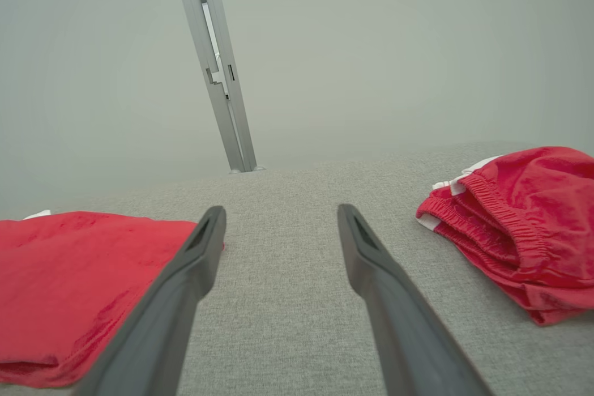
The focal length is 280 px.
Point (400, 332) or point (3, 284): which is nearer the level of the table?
Point (3, 284).

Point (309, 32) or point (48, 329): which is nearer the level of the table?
Point (48, 329).

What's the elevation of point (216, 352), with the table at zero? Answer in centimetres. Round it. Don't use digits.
Zero centimetres.

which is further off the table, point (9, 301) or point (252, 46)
Point (252, 46).

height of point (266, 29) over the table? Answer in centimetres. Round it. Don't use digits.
Eighteen centimetres.

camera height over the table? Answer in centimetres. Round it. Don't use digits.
Nineteen centimetres.

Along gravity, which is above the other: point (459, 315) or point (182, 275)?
Point (182, 275).

